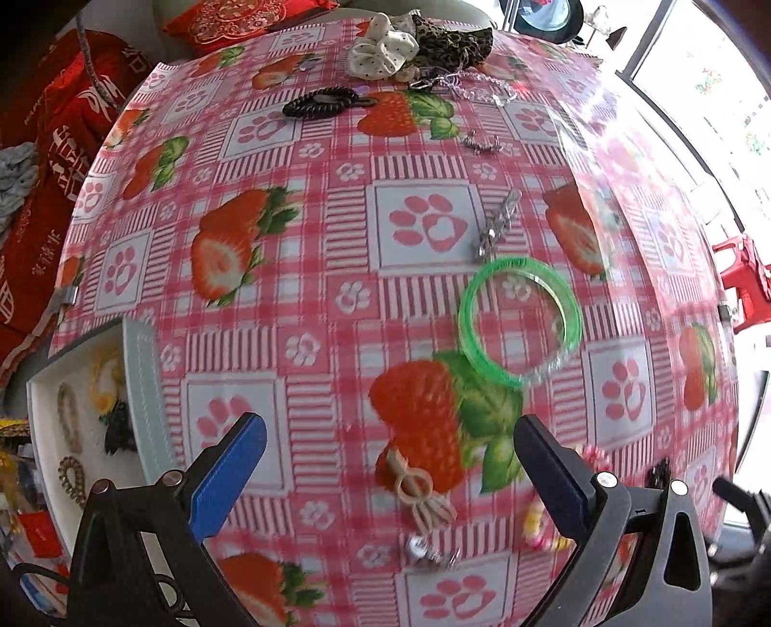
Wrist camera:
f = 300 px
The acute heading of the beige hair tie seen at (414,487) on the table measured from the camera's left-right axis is 61 degrees.
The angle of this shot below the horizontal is 74 degrees.
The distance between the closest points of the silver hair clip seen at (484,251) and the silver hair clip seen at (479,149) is 0.04 m.
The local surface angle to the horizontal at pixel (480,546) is 0 degrees.
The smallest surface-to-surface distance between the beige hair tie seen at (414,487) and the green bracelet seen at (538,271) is 0.06 m.
